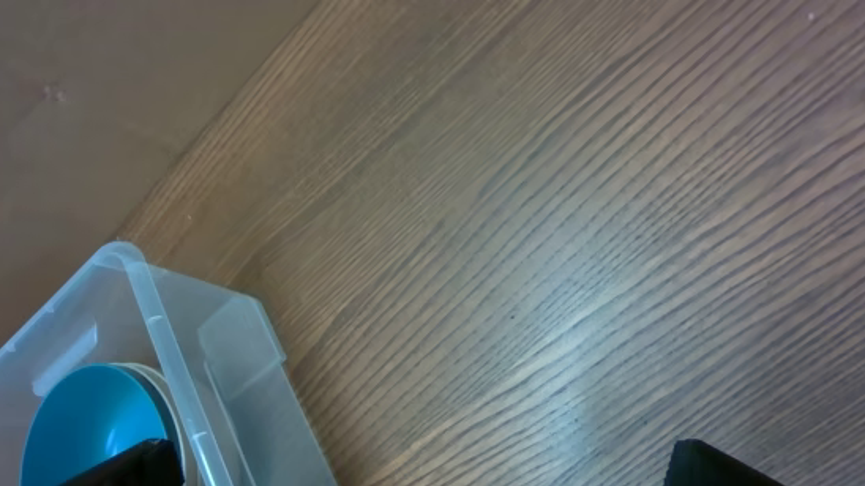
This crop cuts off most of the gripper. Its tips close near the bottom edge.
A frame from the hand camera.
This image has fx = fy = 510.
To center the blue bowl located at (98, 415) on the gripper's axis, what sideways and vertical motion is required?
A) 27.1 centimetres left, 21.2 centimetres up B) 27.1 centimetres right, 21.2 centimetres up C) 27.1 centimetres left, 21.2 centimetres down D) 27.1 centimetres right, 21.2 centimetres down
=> C) 27.1 centimetres left, 21.2 centimetres down
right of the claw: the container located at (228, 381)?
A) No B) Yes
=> A) No
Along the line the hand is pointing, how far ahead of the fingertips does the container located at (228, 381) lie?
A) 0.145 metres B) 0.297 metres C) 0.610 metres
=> B) 0.297 metres
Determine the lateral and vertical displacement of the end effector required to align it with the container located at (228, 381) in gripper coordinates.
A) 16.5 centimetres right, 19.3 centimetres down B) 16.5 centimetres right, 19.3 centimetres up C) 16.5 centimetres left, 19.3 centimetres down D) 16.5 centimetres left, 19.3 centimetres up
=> C) 16.5 centimetres left, 19.3 centimetres down
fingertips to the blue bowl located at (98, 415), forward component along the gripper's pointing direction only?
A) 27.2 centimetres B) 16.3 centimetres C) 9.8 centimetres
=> A) 27.2 centimetres
